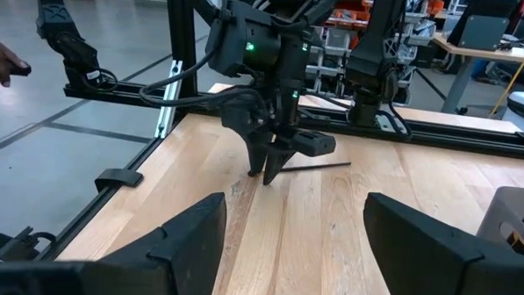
Relative to where the hand is now, is the dark brush at pixel (317, 167) left or right? Tell me briefly.
Answer:
It's right for the dark brush at pixel (317, 167).
Along the direction of approach, how far does the dark brush at pixel (317, 167) lie ahead of the tips? Tell me briefly.
Answer:
About 334 millimeters along the axis.
